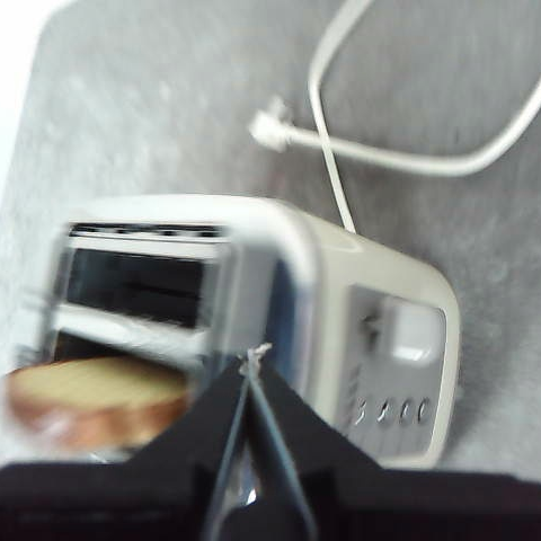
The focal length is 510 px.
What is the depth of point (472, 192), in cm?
35.6
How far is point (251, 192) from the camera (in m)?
0.50
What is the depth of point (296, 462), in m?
0.08
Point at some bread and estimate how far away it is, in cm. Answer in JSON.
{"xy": [85, 405], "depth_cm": 23.3}
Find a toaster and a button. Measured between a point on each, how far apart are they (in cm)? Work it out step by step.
Toaster: pixel (183, 281), depth ≈ 29.7 cm
Button: pixel (423, 411), depth ≈ 28.7 cm
Gap across the image ≈ 15.5 cm
Depth gap = 29.7 - 28.7 = 1.0 cm
Straight-line distance = sqrt(gap across the image^2 + depth gap^2) = sqrt(15.5^2 + 1.0^2) = 15.5 cm
